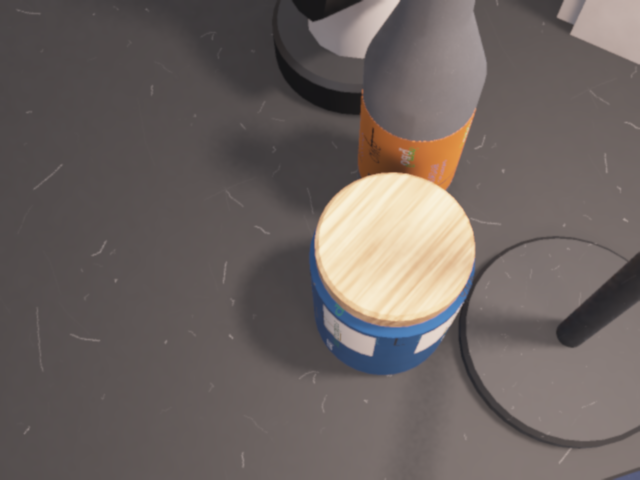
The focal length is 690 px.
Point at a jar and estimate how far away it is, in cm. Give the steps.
Location: (389, 271)
Edges: (311, 274), (473, 274)
Size in pixels = 473 - 311 = 162 px
Actual size: about 7.8 cm
Distance = focal length * actual size / size in pixels = 690 * 7.8 / 162 = 33.2 cm
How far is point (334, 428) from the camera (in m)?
0.409
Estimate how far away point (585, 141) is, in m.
0.479
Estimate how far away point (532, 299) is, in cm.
42.2
